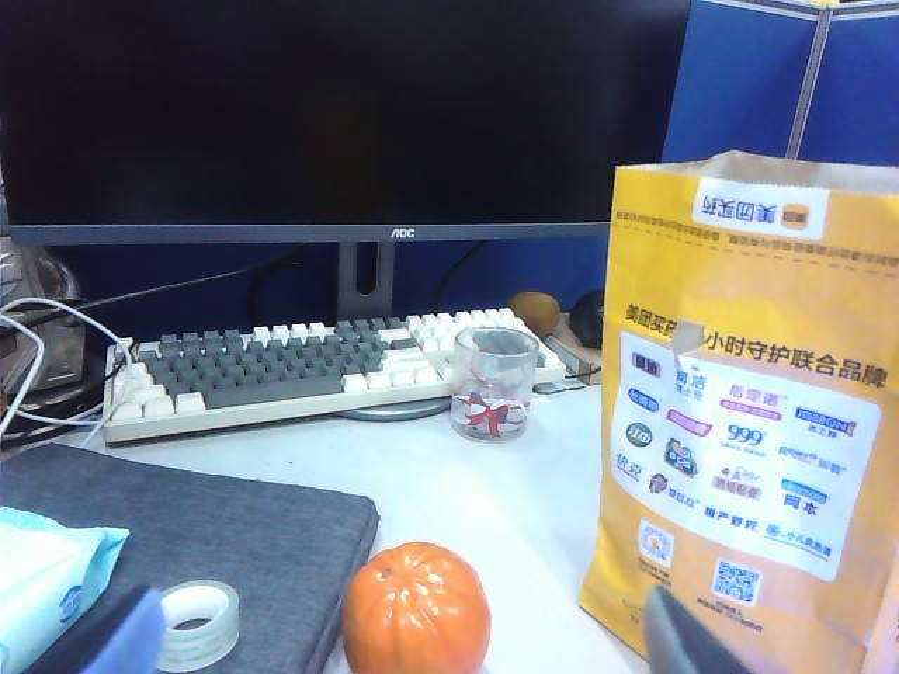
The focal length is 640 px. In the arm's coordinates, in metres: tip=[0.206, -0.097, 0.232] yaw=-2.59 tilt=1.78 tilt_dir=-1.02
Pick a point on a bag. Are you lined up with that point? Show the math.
Bag: pixel (753, 420)
Where the gripper would land if lowered vertically: below the picture
Offset right in the picture ≈ 0.133 m
Offset up in the picture ≈ 0.172 m
Picture right, in the arm's axes = (cos(yaw), sin(yaw)) = (cos(-2.59), sin(-2.59)) = (-0.852, -0.524)
Picture up, in the arm's axes = (-sin(yaw), cos(yaw)) = (0.524, -0.852)
Move = offset right × picture right + offset up × picture up = 0.133 × (-0.852, -0.524) + 0.172 × (0.524, -0.852) = (-0.023, -0.216) m
Goal = tip + move = (0.206, -0.097) + (-0.023, -0.216) = (0.183, -0.313) m
Length of the move = √((-0.023)² + (-0.216)²) = 0.217 m
Lined up (within 0.02 m)? 0.217 ≥ 0.02, so no
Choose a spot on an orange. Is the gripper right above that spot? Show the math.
Orange: pixel (415, 612)
Where the gripper would land if lowered vertically: below the picture
Offset right in the picture ≈ -0.011 m
Offset up in the picture ≈ 0.175 m
Picture right, in the arm's axes = (cos(yaw), sin(yaw)) = (cos(-2.59), sin(-2.59)) = (-0.852, -0.524)
Picture up, in the arm's axes = (-sin(yaw), cos(yaw)) = (0.524, -0.852)
Move = offset right × picture right + offset up × picture up = -0.011 × (-0.852, -0.524) + 0.175 × (0.524, -0.852) = (0.101, -0.143) m
Goal = tip + move = (0.206, -0.097) + (0.101, -0.143) = (0.307, -0.240) m
Length of the move = √(0.101² + (-0.143)²) = 0.175 m
Lined up (within 0.02 m)? 0.175 ≥ 0.02, so no
